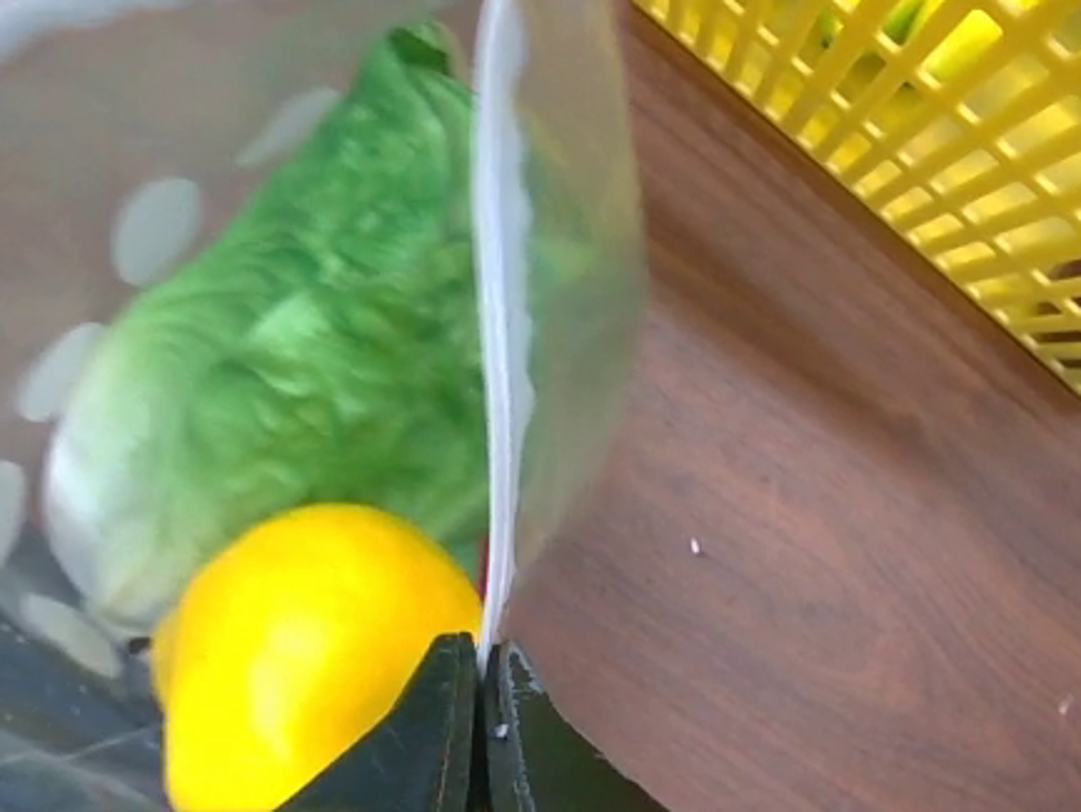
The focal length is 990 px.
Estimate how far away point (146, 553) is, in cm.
21.7
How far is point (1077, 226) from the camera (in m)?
0.27
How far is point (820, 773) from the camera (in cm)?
39.9
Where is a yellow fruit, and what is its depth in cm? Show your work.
Position in the image: (295, 640)
Endpoints: (166, 761), (415, 530)
Apparent size = √((415 - 166)² + (761 - 530)²) = 340 px
True size ≈ 6.7 cm
Distance = focal length · true size / apparent size = 990 · 6.7 / 340 = 19.5 cm
